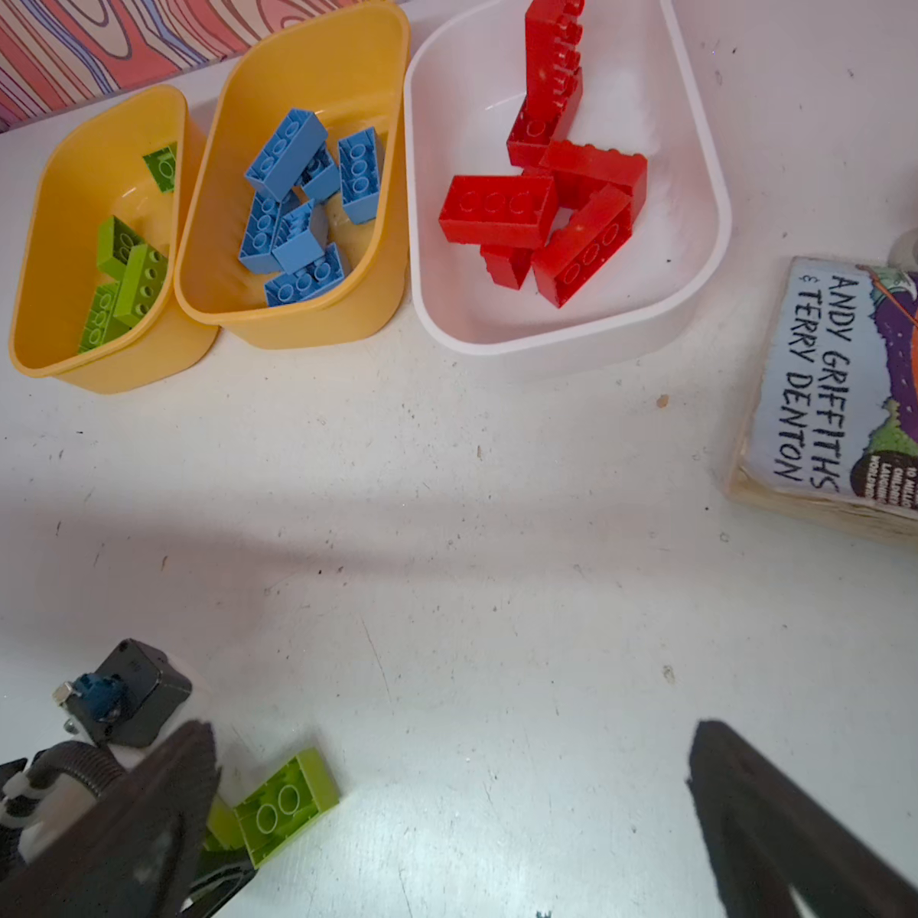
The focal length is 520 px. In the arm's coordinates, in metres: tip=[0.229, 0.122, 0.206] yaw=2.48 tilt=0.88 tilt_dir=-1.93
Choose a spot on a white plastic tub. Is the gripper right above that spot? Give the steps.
White plastic tub: at (640, 112)
Spot straight below the gripper: (568, 690)
Gap right in the image: about 0.078 m
Gap up in the image: about 0.337 m
Image right, in the arm's axes = (cos(yaw), sin(yaw)) = (cos(2.48), sin(2.48)) = (-0.789, 0.614)
Image up, in the arm's axes = (-sin(yaw), cos(yaw)) = (-0.614, -0.789)
Move = gap right * image right + gap up * image up = 0.078 * (-0.789, 0.614) + 0.337 * (-0.614, -0.789) = (-0.268, -0.218) m
Target = tip + move = (0.229, 0.122) + (-0.268, -0.218) = (-0.039, -0.096) m
Distance to move = sqrt((-0.268)^2 + (-0.218)^2) = 0.345 m
Lined up (within 0.02 m)? 0.345 >= 0.02, so no
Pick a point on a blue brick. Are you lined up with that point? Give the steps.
Blue brick: at (299, 138)
Spot straight below the gripper: (568, 690)
Gap right in the image: about -0.161 m
Gap up in the image: about 0.356 m
Image right, in the arm's axes = (cos(yaw), sin(yaw)) = (cos(2.48), sin(2.48)) = (-0.789, 0.614)
Image up, in the arm's axes = (-sin(yaw), cos(yaw)) = (-0.614, -0.789)
Move = gap right * image right + gap up * image up = -0.161 * (-0.789, 0.614) + 0.356 * (-0.614, -0.789) = (-0.092, -0.380) m
Target = tip + move = (0.229, 0.122) + (-0.092, -0.380) = (0.137, -0.258) m
Distance to move = sqrt((-0.092)^2 + (-0.380)^2) = 0.391 m
Lined up (within 0.02 m)? 0.391 >= 0.02, so no
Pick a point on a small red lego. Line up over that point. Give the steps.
Small red lego: at (498, 208)
Spot straight below the gripper: (568, 690)
Gap right in the image: about -0.013 m
Gap up in the image: about 0.247 m
Image right, in the arm's axes = (cos(yaw), sin(yaw)) = (cos(2.48), sin(2.48)) = (-0.789, 0.614)
Image up, in the arm's axes = (-sin(yaw), cos(yaw)) = (-0.614, -0.789)
Move = gap right * image right + gap up * image up = -0.013 * (-0.789, 0.614) + 0.247 * (-0.614, -0.789) = (-0.141, -0.203) m
Target = tip + move = (0.229, 0.122) + (-0.141, -0.203) = (0.088, -0.081) m
Distance to move = sqrt((-0.141)^2 + (-0.203)^2) = 0.247 m
Lined up before moving (within 0.02 m)? 0.247 >= 0.02, so no
